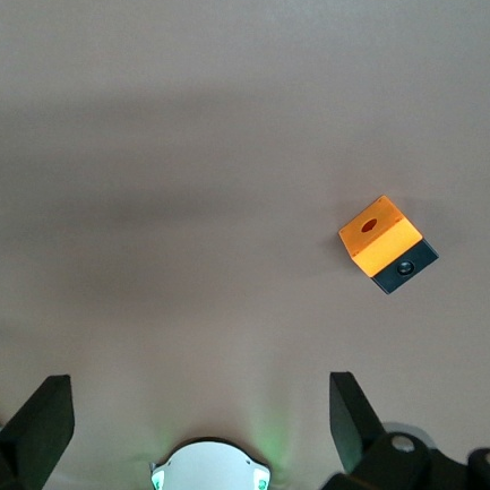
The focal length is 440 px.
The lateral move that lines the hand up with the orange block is 17.2 cm right.
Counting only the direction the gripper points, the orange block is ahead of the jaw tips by 30.1 cm.
